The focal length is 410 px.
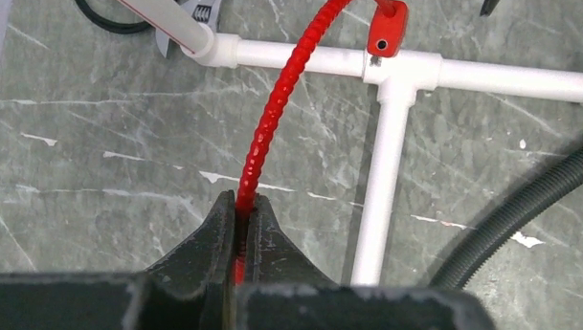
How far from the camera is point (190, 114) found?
1.407 ft

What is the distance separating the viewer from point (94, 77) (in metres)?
0.44

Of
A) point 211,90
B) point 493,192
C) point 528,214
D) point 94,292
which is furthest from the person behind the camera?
point 211,90

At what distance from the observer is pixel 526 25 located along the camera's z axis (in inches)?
15.37

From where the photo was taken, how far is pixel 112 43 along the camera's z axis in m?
0.44

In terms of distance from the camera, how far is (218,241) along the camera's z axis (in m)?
0.10

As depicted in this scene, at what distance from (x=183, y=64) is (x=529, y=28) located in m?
0.34

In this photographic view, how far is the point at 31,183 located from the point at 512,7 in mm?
533

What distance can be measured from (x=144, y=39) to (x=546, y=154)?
1.358 ft

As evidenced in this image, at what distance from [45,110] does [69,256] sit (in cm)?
16.8

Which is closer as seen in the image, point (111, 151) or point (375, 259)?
point (375, 259)

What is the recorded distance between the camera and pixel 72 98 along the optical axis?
44.7cm

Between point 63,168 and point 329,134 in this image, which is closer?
point 329,134

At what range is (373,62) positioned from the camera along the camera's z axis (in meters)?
0.37

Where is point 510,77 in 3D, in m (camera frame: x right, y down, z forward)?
(0.189, -0.075, 0.366)

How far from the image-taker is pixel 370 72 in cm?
37.6

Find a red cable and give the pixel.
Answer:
[282,95]

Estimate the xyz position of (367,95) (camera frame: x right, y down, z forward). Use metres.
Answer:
(0.073, -0.068, 0.407)
